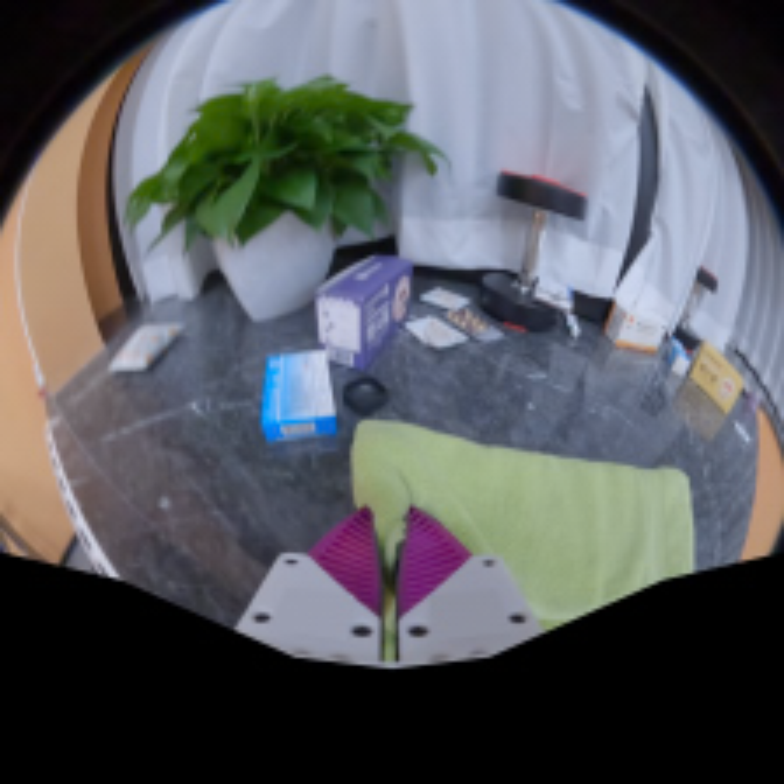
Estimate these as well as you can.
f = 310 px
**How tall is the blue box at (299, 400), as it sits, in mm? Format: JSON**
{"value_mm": 25}

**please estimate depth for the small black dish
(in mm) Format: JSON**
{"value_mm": 337}

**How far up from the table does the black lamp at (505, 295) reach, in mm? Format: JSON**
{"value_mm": 252}

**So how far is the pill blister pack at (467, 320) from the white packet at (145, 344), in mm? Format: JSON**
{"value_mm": 542}

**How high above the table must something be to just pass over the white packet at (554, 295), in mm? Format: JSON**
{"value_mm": 75}

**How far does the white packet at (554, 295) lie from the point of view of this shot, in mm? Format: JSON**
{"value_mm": 452}

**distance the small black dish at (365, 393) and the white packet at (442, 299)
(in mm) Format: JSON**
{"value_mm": 303}

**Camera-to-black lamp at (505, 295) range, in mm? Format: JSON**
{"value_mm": 479}

